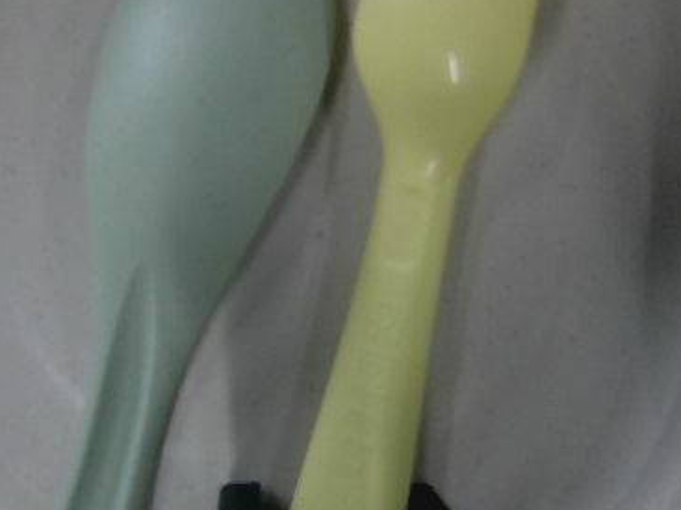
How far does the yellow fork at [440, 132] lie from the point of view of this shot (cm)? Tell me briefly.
The camera sees the yellow fork at [440, 132] at a depth of 15 centimeters.
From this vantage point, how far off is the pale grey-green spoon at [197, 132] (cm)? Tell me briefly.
The pale grey-green spoon at [197, 132] lies at roughly 14 centimeters from the camera.
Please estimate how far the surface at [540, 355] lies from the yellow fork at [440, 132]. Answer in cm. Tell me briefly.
The distance of the surface at [540, 355] from the yellow fork at [440, 132] is about 4 centimeters.
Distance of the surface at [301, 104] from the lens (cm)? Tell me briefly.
Measured from the camera, the surface at [301, 104] is 14 centimeters away.
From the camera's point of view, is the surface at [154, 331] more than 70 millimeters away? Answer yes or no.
Yes.
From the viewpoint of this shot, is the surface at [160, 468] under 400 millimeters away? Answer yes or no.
Yes.
